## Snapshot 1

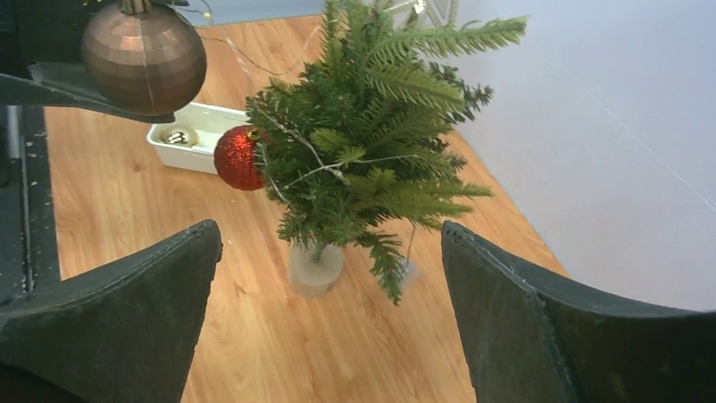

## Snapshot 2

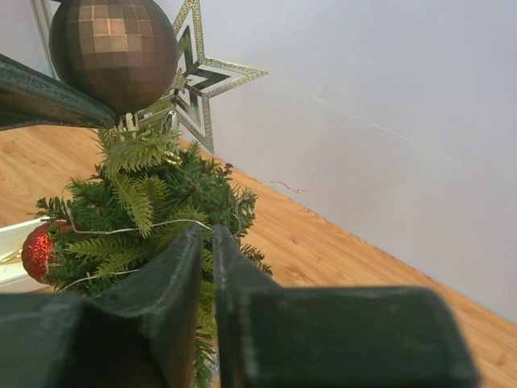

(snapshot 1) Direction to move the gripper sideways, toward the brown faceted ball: left.
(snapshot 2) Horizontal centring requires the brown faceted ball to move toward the right.
